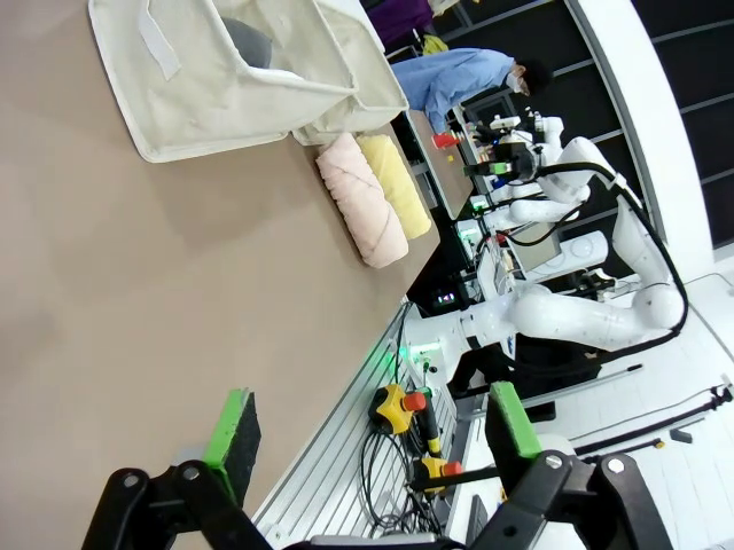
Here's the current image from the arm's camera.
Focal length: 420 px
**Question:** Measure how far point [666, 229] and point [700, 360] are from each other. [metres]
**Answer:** Approximately 1.56 m.

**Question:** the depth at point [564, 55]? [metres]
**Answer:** Approximately 3.43 m.

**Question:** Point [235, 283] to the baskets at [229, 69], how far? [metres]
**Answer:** Approximately 0.21 m.

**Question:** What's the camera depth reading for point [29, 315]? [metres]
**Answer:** Approximately 0.21 m.

